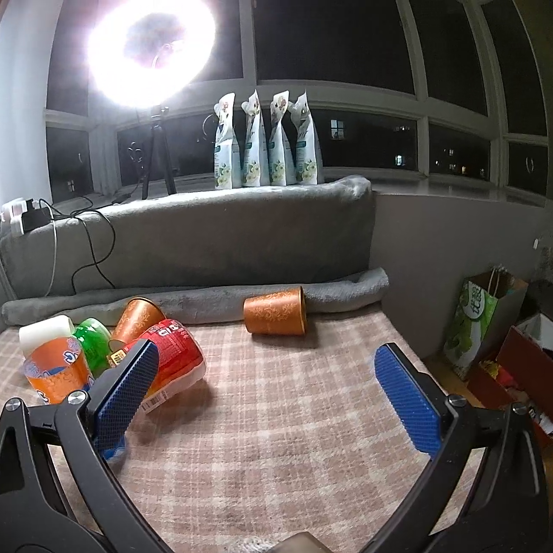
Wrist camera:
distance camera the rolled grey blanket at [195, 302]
40.6cm
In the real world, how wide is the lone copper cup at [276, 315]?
5.9cm
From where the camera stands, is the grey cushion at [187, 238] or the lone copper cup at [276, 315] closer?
the lone copper cup
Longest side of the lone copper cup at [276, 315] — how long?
8.6cm
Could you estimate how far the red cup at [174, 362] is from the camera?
24.8cm
